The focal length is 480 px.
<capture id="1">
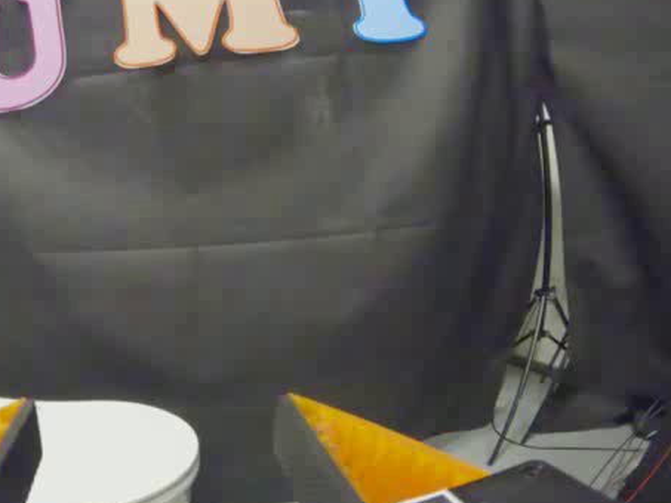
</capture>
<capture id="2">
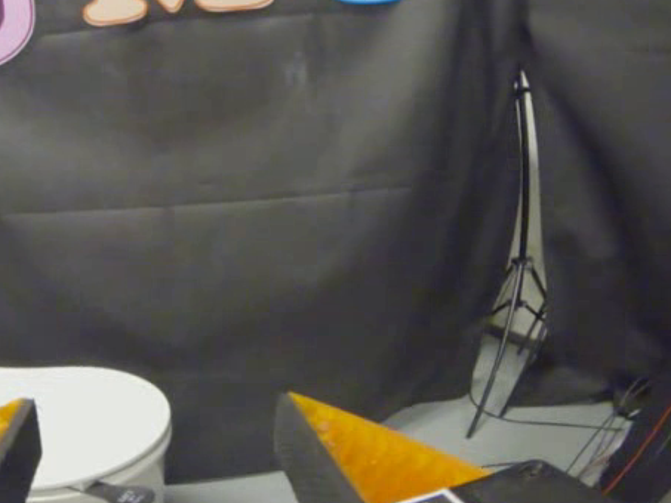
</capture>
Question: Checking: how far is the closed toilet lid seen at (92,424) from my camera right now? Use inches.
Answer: 18.9 inches

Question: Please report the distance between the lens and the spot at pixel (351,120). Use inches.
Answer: 31.4 inches

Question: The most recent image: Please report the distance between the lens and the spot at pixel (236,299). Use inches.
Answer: 31.8 inches

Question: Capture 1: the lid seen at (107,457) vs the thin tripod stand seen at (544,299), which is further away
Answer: The thin tripod stand

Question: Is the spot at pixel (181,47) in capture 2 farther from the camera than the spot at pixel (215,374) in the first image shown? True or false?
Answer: False

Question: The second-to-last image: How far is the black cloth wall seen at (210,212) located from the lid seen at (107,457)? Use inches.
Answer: 18.9 inches

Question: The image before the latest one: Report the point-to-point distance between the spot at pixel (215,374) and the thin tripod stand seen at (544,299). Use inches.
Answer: 32.6 inches

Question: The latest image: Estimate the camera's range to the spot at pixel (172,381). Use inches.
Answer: 32.2 inches

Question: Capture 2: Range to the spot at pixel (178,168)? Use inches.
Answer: 28.9 inches

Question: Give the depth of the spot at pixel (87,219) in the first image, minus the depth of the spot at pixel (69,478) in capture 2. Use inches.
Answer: 14.3 inches

